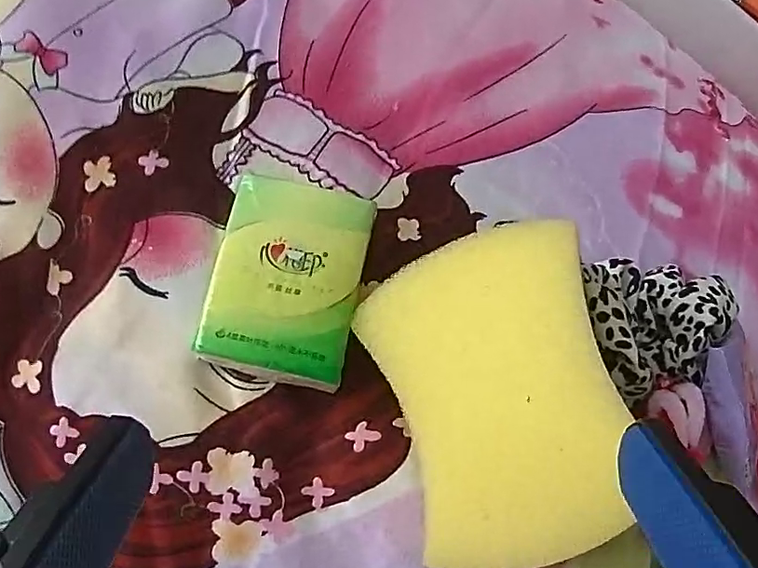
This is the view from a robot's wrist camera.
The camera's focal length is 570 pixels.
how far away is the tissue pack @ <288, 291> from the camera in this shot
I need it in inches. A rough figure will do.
The depth is 7 in.
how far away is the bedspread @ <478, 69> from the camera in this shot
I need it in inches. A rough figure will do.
The depth is 10 in.
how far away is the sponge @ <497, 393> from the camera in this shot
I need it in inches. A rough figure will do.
The depth is 6 in.
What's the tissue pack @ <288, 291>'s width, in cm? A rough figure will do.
I'd say 5 cm.
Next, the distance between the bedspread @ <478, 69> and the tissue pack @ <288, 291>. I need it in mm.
Best guess: 148 mm.
